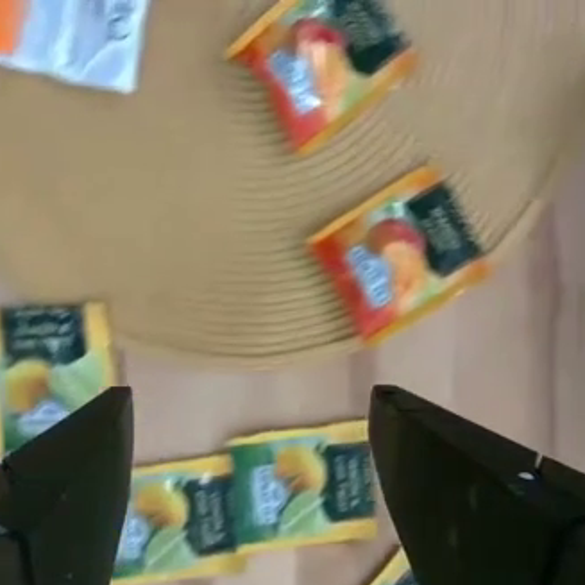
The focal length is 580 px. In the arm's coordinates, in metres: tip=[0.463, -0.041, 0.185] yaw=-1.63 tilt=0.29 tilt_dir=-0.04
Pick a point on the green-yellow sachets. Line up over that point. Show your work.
Green-yellow sachets: pixel (306, 483)
Where the gripper would land: (231, 327)
Error right in the picture ~ 0.040 m
Error up in the picture ~ -0.084 m
Picture right, in the arm's axes = (cos(yaw), sin(yaw)) = (cos(-1.63), sin(-1.63)) = (-0.059, -0.998)
Picture up, in the arm's axes = (-sin(yaw), cos(yaw)) = (0.998, -0.059)
Move = error right * picture right + error up * picture up = 0.040 * (-0.059, -0.998) + (-0.084) * (0.998, -0.059) = (-0.086, -0.035) m
Goal = tip + move = (0.463, -0.041) + (-0.086, -0.035) = (0.377, -0.076) m
Distance to move = sqrt((-0.086)**2 + (-0.035)**2) = 0.093 m
Already lined up (within 0.02 m)? 0.093 >= 0.02, so no
